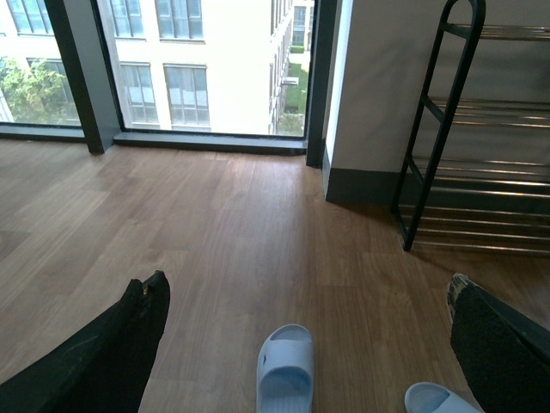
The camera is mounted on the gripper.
<question>Okay, the spot at column 298, row 267 versus the spot at column 202, row 174: which one's closer to the camera?</question>
<answer>spot at column 298, row 267</answer>
<question>Okay, the spot at column 309, row 188 versus the spot at column 217, row 387: which one's closer to the camera?</question>
<answer>spot at column 217, row 387</answer>
<question>Okay, the spot at column 382, row 389 versus the spot at column 403, row 265: which one's closer to the camera?</question>
<answer>spot at column 382, row 389</answer>
<question>Camera-to-spot at column 107, row 166 range (centimeters)? Just the number.</question>
<answer>132</answer>
